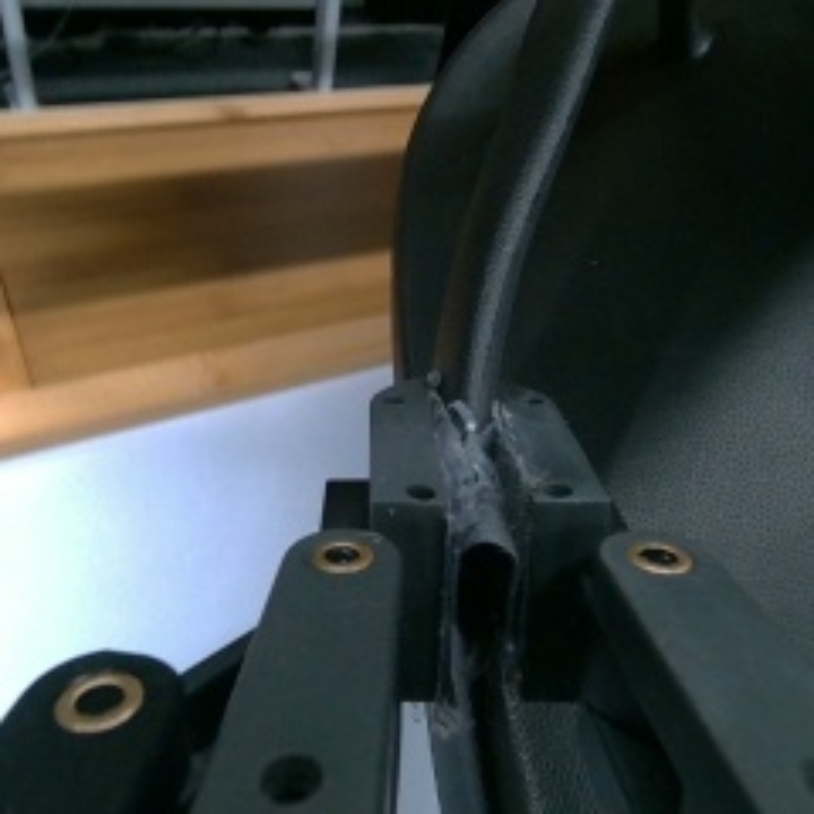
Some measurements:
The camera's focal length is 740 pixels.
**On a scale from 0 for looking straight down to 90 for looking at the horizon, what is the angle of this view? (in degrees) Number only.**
47

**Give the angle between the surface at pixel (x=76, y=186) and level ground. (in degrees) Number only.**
1

